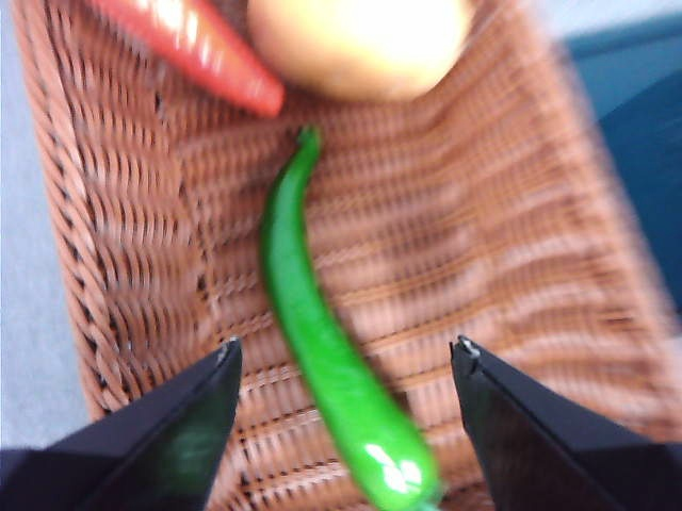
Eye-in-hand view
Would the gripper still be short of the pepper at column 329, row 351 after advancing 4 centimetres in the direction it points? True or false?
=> True.
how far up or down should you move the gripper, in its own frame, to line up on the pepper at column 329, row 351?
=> 3.3 centimetres down.
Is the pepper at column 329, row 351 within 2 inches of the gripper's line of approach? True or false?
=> True.
